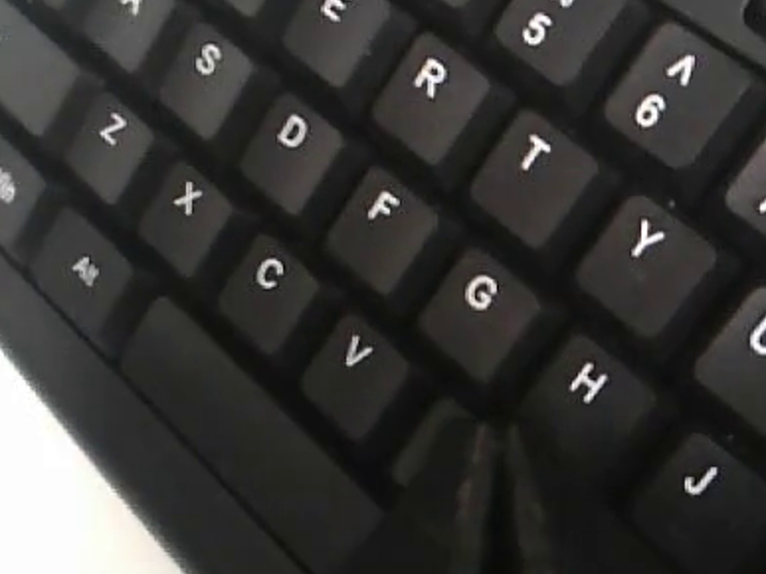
gripper-frame vertical shift to the keyboard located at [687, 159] - 44 mm up
the keyboard L-R distance from jaws - 24 mm to the right
forward gap from fingertips along the gripper's axis to the keyboard - 18 mm
